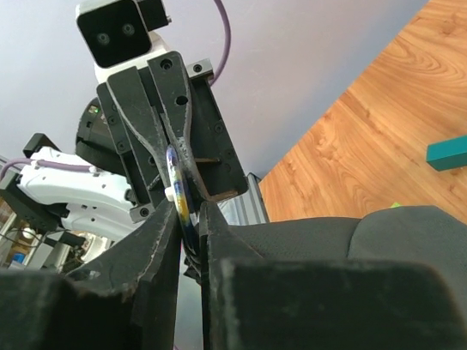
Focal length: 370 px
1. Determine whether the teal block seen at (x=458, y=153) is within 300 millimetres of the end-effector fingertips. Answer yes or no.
no
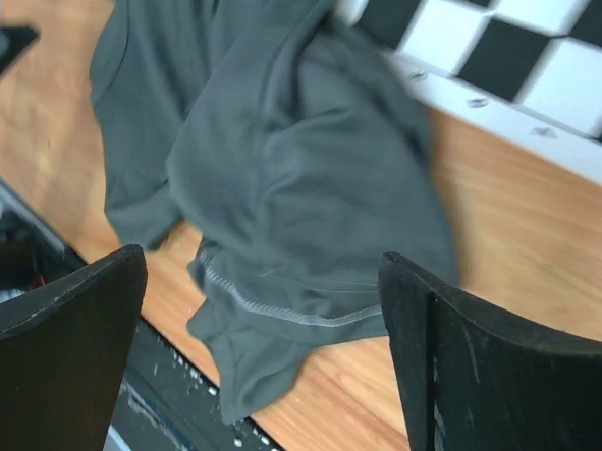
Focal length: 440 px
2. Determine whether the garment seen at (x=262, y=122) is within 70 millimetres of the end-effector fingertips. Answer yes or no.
no
